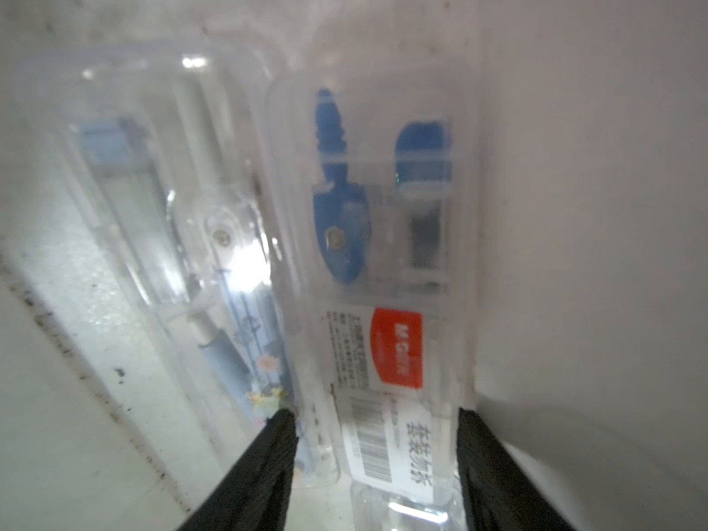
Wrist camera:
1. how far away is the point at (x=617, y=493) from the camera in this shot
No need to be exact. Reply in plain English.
The point at (x=617, y=493) sits 0.07 m from the camera.
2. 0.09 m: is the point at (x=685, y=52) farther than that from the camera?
no
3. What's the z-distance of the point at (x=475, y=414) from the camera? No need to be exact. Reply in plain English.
Looking through the camera, the point at (x=475, y=414) is about 0.09 m away.
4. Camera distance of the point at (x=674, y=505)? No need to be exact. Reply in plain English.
From the lens, the point at (x=674, y=505) is about 0.06 m away.
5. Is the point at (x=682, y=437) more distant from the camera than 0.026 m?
yes
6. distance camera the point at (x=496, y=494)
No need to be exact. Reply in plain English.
The z-distance from the camera to the point at (x=496, y=494) is 0.06 m.
